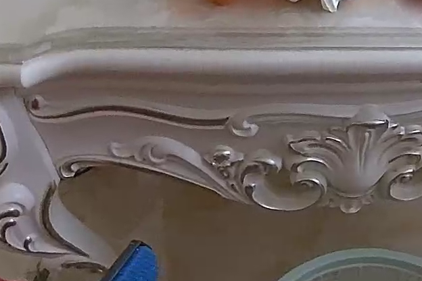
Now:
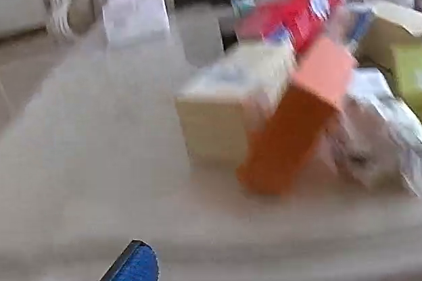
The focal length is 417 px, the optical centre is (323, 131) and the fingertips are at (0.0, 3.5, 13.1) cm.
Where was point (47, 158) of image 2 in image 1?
out of view
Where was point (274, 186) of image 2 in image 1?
out of view
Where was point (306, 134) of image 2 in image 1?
out of view
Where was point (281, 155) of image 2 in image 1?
out of view
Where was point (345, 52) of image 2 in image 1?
out of view
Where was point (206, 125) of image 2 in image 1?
out of view
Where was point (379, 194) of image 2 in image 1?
[301, 7]
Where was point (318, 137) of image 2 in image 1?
out of view
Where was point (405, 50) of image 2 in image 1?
out of view
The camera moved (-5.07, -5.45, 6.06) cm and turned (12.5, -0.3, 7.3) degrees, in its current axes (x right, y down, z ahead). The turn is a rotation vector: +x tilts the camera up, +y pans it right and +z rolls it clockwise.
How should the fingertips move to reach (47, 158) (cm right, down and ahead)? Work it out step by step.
Same point in image 1: out of view, so can't triangulate
Depth by eye: about 27.6 cm
Right of the camera: about -21.8 cm
Down from the camera: about 2.2 cm
From the fingertips = (right, down, depth) - fingertips = (-21.8, 2.2, 27.6) - (0.0, 3.5, 13.1) = (-21.8, -1.3, 14.5) cm
Between the fingers? no
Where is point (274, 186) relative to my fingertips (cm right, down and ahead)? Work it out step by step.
Same point in image 1: out of view, so can't triangulate
Depth by eye: about 22.4 cm
Right of the camera = (x - centre x) * depth / focal length = (274 - 323) * 22.4 / 417 = -2.6 cm
Down from the camera = (y - centre y) * depth / focal length = (186 - 131) * 22.4 / 417 = 3.0 cm
From the fingertips = (right, down, depth) - fingertips = (-2.6, 3.0, 22.4) - (0.0, 3.5, 13.1) = (-2.6, -0.5, 9.3) cm
Between the fingers? no
